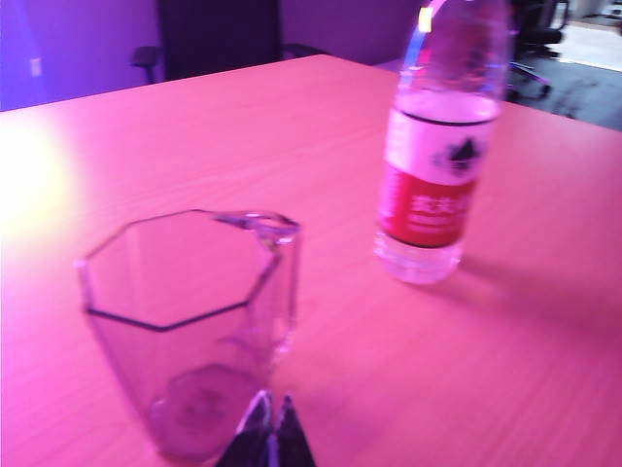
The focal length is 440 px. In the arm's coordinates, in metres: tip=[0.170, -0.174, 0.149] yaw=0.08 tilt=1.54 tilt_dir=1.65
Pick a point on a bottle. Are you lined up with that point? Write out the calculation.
Bottle: at (452, 75)
Where the gripper would land, going straight down: below the picture
Error right in the picture ≈ 0.082 m
Error up in the picture ≈ 0.197 m
Picture right, in the arm's axes = (cos(yaw), sin(yaw)) = (cos(0.08), sin(0.08)) = (0.997, 0.080)
Picture up, in the arm's axes = (-sin(yaw), cos(yaw)) = (-0.080, 0.997)
Move = error right × picture right + error up × picture up = 0.082 × (0.997, 0.080) + 0.197 × (-0.080, 0.997) = (0.066, 0.203) m
Goal = tip + move = (0.170, -0.174) + (0.066, 0.203) = (0.236, 0.029) m
Length of the move = √(0.066² + 0.203²) = 0.213 m
Lined up (within 0.02 m)? 0.213 ≥ 0.02, so no
